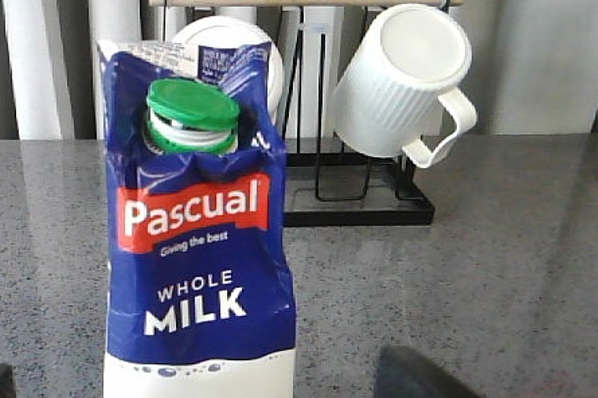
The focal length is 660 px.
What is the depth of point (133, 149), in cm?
20.5
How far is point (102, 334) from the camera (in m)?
0.417
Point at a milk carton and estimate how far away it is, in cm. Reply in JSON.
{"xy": [202, 311], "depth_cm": 22.4}
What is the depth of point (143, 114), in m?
0.216
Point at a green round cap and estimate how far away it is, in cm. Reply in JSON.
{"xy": [190, 102], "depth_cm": 20.8}
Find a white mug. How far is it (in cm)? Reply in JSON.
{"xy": [407, 66], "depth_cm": 46.8}
